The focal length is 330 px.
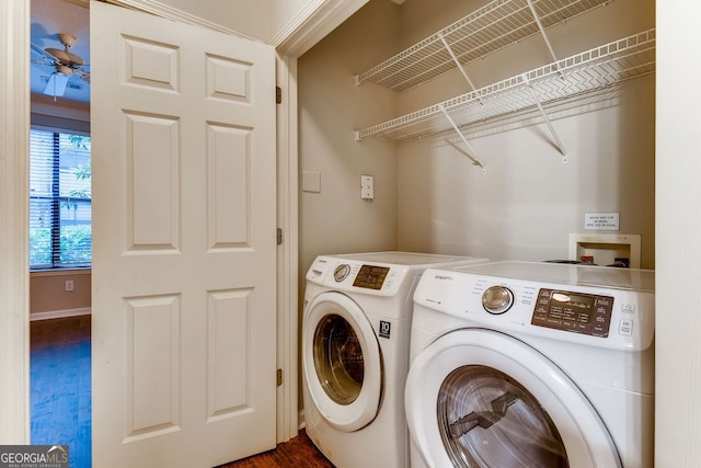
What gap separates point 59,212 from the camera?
388cm

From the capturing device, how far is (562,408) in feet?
2.30

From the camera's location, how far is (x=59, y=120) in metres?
3.88

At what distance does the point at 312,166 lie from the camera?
1.84m

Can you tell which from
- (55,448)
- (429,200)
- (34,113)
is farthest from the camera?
(34,113)

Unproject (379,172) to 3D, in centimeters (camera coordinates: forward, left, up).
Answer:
(215, -19, 40)

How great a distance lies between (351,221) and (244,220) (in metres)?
0.68

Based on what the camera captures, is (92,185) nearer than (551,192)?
Yes

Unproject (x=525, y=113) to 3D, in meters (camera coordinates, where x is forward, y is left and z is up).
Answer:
(1.55, -0.82, 0.56)

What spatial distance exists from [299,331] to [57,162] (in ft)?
13.3

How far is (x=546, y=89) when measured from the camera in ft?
4.43

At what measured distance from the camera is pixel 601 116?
1.32 meters

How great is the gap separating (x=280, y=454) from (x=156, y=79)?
5.71 ft

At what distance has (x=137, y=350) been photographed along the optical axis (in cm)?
131

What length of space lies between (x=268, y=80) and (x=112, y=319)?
4.01 feet

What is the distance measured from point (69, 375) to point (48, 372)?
0.67ft

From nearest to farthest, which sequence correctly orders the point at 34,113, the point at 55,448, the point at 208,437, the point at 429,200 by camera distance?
the point at 55,448, the point at 208,437, the point at 429,200, the point at 34,113

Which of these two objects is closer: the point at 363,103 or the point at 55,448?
the point at 55,448

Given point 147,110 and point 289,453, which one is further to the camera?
point 289,453

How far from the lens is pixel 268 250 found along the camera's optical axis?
5.22ft

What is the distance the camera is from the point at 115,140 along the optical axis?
1.28m

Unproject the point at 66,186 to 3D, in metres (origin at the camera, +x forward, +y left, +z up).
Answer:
(3.93, 3.38, 0.56)

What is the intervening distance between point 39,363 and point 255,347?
231cm
